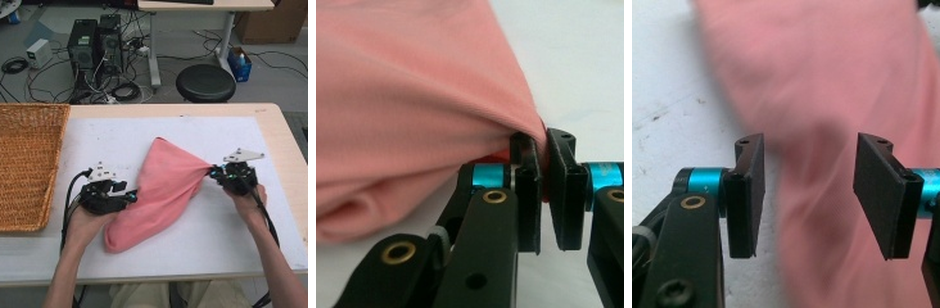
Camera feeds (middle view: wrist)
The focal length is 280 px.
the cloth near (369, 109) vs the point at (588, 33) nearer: cloth near (369, 109)
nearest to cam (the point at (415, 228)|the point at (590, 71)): point at (415, 228)
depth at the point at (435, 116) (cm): 12.0
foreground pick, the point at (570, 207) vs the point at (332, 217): point at (570, 207)
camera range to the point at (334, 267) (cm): 12.7
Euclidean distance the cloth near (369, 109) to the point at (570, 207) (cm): 8.9
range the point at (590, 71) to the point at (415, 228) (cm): 15.5
